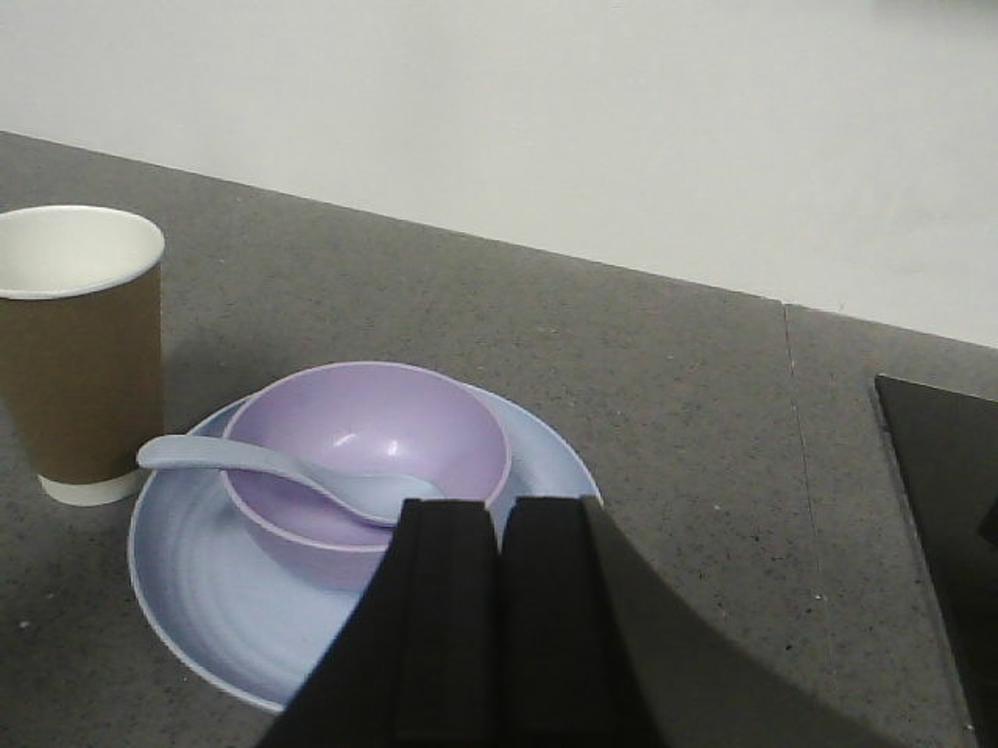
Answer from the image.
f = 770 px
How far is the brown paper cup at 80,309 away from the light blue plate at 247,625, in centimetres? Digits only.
15.1
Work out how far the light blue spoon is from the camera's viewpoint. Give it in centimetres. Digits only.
38.7
